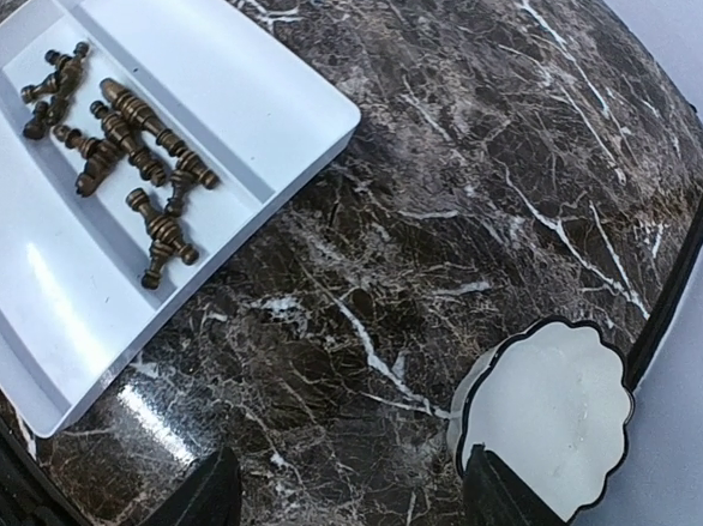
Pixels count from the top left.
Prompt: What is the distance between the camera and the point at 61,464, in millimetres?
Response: It's roughly 195 millimetres from the lens.

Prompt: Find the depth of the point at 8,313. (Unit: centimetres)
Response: 20.3 centimetres or so.

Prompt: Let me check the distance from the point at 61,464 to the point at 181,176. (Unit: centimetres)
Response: My estimate is 20.1 centimetres.

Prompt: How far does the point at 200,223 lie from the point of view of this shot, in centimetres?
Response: It's 23.6 centimetres away.

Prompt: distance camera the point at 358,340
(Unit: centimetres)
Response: 24.5 centimetres, roughly.

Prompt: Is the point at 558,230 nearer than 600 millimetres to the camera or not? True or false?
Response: true

